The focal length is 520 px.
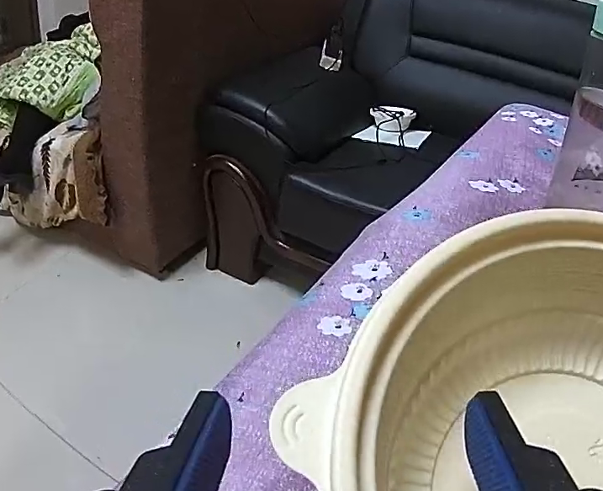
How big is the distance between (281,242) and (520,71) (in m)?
0.852

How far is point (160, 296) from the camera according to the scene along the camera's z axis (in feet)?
4.861

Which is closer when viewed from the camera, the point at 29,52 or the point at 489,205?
the point at 489,205

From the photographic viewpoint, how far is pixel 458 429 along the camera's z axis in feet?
0.454

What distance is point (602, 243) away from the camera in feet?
0.444

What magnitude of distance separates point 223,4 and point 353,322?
1.151m

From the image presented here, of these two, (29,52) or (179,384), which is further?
(29,52)

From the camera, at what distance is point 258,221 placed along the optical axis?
140.0cm

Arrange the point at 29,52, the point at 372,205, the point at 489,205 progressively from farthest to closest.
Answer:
the point at 29,52 → the point at 372,205 → the point at 489,205

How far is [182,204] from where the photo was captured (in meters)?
1.457

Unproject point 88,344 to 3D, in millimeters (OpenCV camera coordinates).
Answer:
(-585, 263, 1313)

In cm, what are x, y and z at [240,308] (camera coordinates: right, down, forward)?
(-17.3, 17.6, 144.4)

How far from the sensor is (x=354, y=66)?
155.1 centimetres

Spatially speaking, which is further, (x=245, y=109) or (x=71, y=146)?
(x=71, y=146)

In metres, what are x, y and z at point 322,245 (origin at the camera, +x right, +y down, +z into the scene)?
(0.053, 0.000, 1.299)

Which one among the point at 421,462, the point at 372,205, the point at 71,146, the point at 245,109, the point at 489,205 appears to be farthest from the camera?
the point at 71,146

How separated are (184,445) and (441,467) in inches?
2.99

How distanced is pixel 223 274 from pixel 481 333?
1.453 meters

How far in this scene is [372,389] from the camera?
10.8 cm

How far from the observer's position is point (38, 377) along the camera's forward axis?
3.987ft

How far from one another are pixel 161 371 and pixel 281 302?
40.2cm

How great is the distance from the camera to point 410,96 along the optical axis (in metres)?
1.488

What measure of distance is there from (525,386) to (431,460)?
41mm
